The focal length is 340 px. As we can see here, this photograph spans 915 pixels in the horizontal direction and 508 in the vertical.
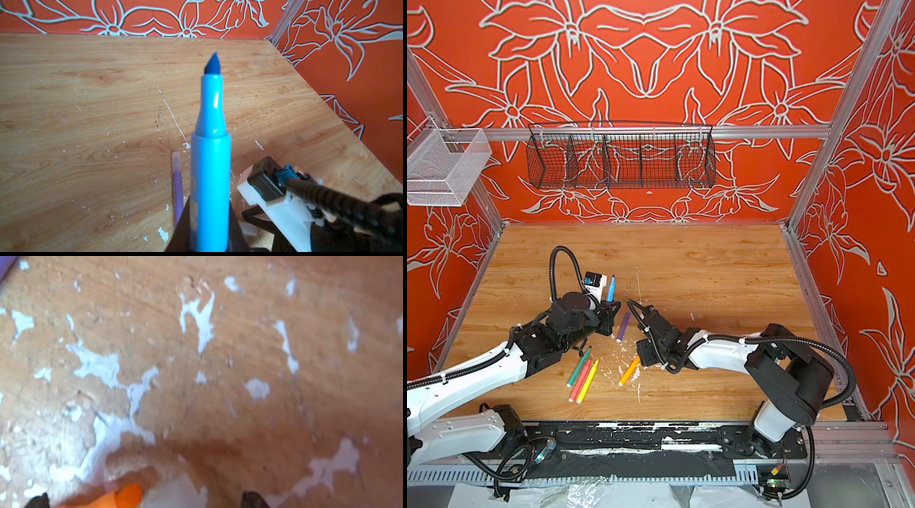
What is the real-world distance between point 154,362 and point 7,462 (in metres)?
0.06

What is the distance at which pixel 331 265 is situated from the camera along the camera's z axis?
100 mm

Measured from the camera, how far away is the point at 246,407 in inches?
4.17

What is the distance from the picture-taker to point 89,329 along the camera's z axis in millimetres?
107

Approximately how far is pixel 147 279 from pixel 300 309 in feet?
0.15

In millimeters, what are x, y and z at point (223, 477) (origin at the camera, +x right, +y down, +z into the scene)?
(5, 25, 108)

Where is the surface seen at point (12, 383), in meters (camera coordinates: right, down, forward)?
(-0.067, 0.001, 0.111)

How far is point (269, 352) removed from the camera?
104mm

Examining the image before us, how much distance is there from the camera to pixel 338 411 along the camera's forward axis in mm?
104

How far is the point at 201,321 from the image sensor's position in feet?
0.34

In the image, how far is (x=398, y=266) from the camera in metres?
0.10

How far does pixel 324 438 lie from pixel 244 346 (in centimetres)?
3.2

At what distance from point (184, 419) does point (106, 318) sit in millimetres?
39

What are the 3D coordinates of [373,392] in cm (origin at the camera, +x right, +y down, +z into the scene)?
(4.6, 0.2, 10.3)

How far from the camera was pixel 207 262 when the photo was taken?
10.2cm

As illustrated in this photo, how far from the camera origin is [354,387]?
0.10 metres

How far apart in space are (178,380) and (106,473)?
0.120ft
